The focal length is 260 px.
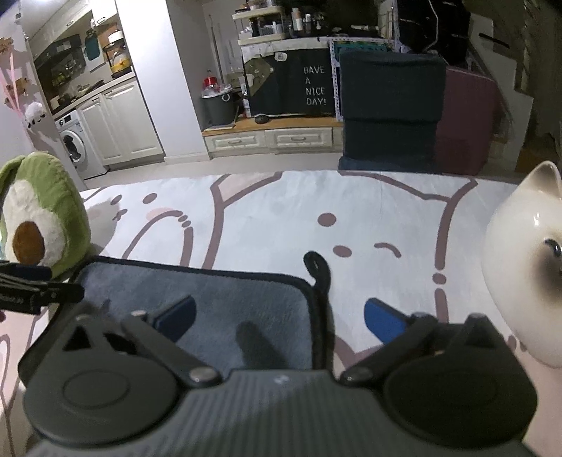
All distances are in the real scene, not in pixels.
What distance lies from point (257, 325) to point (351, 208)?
6.35 inches

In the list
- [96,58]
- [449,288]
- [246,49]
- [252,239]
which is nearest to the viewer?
[449,288]

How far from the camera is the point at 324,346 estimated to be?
17.1 cm

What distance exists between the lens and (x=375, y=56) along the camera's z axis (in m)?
0.645

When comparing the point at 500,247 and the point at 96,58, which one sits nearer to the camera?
the point at 500,247

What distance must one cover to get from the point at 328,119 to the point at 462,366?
189.2 cm

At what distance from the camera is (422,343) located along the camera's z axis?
70mm

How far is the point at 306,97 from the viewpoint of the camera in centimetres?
162.0

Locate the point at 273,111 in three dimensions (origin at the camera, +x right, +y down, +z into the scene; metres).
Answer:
(-0.051, -0.928, 1.747)

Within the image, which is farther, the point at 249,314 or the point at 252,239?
the point at 252,239

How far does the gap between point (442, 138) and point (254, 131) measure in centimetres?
130.1

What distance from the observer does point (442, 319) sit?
174 millimetres

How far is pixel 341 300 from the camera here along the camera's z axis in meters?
0.204

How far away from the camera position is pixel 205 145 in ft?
6.381

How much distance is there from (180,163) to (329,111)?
1312 mm

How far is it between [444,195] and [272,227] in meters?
0.212

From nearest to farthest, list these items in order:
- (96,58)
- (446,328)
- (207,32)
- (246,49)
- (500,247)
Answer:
(446,328), (500,247), (246,49), (207,32), (96,58)

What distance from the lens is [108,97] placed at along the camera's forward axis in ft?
5.456

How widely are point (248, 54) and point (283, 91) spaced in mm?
375

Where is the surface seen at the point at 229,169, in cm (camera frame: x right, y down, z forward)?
(-37.8, -51.3, 187.3)

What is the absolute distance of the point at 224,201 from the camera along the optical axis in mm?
317

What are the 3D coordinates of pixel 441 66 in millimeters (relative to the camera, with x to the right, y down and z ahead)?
(538, -577, 608)

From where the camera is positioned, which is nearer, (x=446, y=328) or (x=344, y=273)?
(x=446, y=328)
